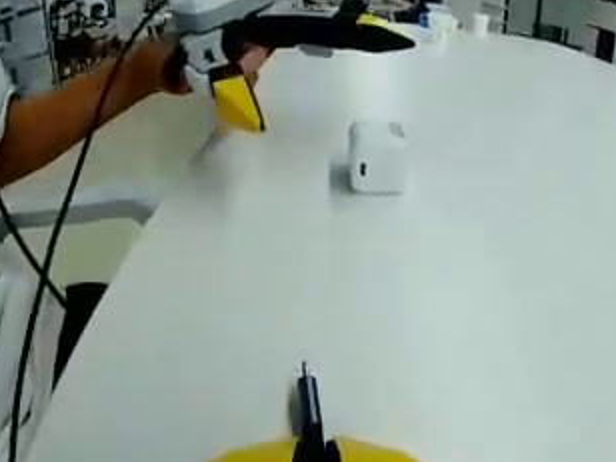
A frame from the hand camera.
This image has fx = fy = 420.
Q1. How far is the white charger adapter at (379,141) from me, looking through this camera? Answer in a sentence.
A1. The white charger adapter at (379,141) sits 25.2 cm from the camera.

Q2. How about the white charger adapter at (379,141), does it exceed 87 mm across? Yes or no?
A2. No.

